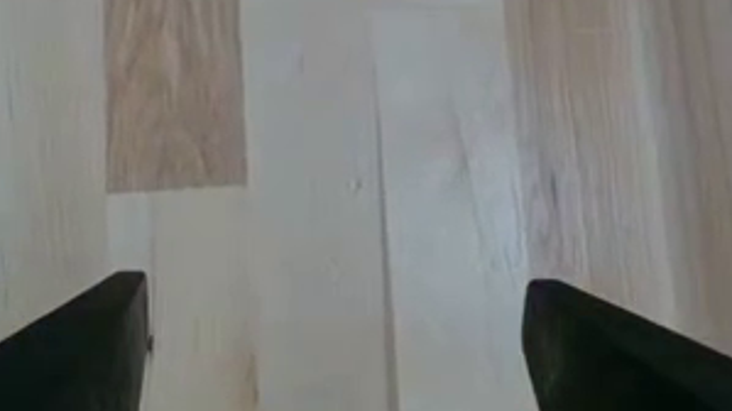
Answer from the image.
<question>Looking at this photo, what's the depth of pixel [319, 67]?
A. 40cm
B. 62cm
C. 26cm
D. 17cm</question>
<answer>C</answer>
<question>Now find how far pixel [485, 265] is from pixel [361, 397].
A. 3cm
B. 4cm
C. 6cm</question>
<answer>C</answer>
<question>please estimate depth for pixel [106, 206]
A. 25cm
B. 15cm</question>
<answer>A</answer>
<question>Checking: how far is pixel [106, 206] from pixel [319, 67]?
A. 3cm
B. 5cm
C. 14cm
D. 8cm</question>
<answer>D</answer>
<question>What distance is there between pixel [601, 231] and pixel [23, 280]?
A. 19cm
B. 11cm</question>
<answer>A</answer>
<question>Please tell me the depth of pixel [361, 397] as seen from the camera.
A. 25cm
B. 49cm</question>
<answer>A</answer>
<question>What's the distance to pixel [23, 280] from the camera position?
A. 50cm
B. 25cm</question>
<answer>B</answer>
